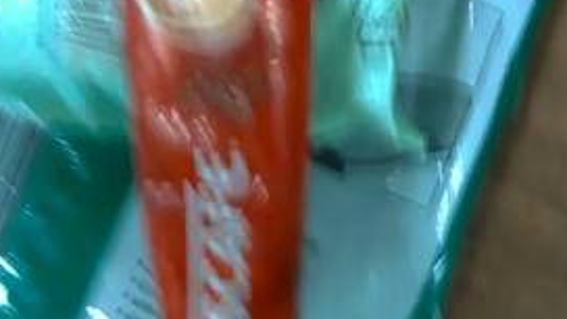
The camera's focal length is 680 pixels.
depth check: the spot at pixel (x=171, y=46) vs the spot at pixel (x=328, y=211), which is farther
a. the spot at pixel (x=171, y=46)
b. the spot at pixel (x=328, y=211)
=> b.
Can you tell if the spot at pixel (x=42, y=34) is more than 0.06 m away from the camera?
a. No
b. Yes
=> b.
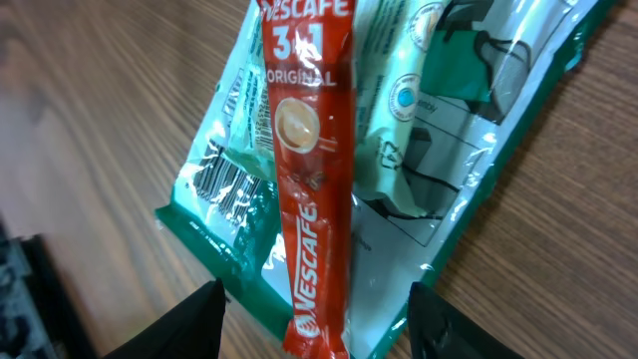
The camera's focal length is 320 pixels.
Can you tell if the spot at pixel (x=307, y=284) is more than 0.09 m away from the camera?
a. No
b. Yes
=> b.
